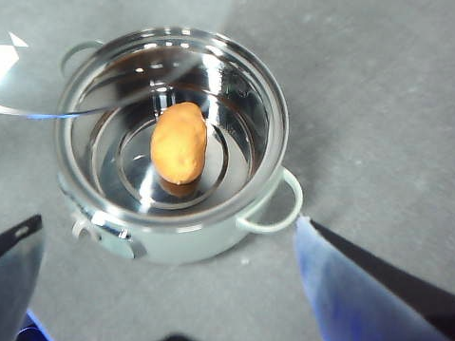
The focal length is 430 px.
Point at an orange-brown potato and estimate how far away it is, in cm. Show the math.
Position in the image: (179, 142)
Edges: (178, 104), (178, 184)
Span in pixels = 184 − 104 = 80 px
Physical span ≈ 9.0 cm
Distance from the camera = focal length × physical span ÷ span in pixels = 430 × 9.0 ÷ 80 = 48.4 cm
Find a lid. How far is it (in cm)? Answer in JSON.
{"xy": [49, 11], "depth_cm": 68.8}
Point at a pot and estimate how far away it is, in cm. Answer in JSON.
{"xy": [192, 244], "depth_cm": 41.1}
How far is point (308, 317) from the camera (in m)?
0.463
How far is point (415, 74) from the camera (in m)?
0.596
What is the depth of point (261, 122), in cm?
45.4
